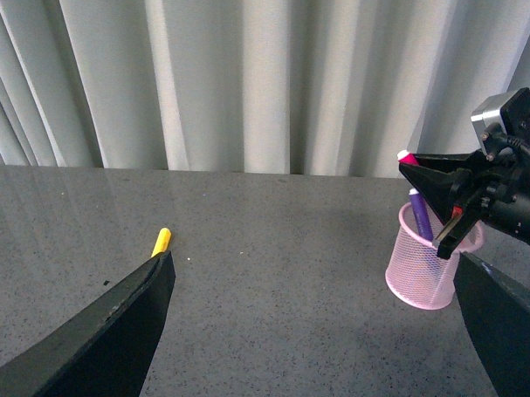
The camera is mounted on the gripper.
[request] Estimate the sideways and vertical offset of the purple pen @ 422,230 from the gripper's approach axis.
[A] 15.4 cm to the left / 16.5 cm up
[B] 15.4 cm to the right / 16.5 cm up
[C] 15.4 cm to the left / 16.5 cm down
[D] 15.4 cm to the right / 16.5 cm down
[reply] [D]
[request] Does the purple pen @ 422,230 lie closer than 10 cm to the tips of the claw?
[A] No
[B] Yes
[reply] [A]
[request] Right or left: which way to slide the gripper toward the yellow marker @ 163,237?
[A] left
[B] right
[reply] [A]
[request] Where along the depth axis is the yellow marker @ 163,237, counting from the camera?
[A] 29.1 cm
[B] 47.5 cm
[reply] [B]
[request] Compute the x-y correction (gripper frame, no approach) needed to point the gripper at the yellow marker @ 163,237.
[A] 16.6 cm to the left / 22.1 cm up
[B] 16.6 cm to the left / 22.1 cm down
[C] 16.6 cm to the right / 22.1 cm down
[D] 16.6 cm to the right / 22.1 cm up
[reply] [B]
